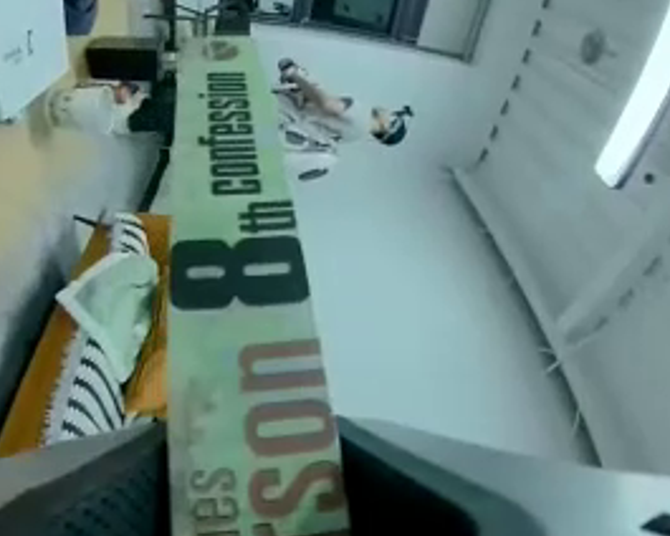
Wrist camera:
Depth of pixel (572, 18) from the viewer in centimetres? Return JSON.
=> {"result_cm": 239.0}
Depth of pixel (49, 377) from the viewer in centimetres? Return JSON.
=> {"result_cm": 85.7}
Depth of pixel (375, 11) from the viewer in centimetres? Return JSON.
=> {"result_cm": 286.3}
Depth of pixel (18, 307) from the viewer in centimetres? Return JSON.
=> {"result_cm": 102.8}
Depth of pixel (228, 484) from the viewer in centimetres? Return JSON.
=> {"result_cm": 8.5}
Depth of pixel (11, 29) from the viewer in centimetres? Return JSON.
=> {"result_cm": 27.2}
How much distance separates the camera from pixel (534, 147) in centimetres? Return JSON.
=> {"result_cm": 289.0}
